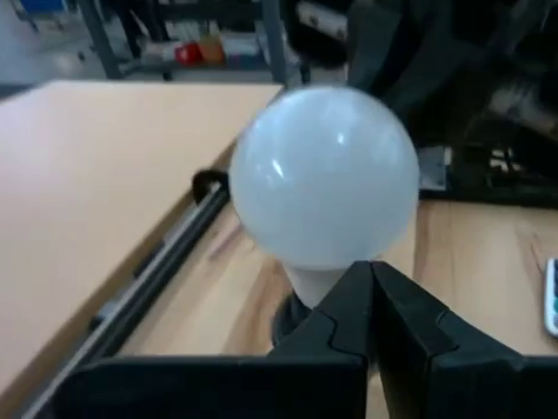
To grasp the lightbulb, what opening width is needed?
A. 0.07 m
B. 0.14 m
A.
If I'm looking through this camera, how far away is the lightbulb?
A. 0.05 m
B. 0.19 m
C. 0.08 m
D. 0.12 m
D.
